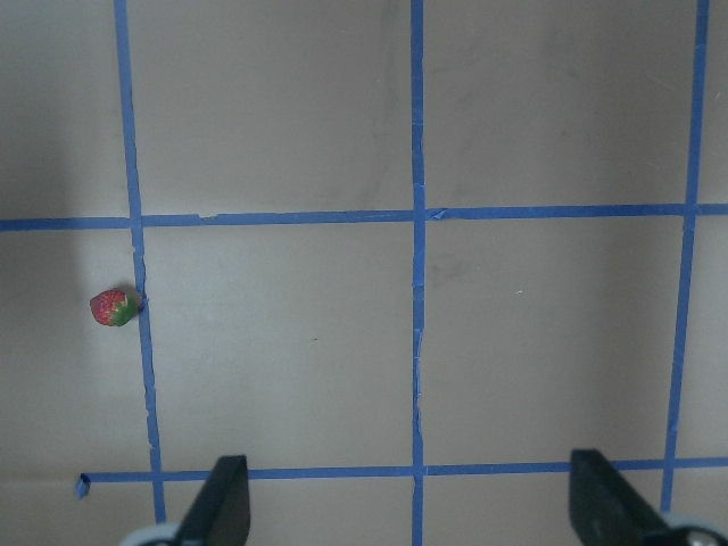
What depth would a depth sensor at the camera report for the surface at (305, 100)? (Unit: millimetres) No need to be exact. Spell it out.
four hundred forty-five millimetres
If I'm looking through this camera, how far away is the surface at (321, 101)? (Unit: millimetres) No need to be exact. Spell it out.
four hundred forty-five millimetres
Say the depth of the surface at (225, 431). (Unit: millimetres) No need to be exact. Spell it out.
four hundred eighty-seven millimetres
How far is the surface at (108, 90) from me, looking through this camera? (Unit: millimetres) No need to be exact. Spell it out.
four hundred forty-two millimetres
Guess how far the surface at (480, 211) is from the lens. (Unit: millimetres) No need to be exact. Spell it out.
four hundred sixty millimetres
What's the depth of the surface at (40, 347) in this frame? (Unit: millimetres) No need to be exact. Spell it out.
four hundred seventy-four millimetres
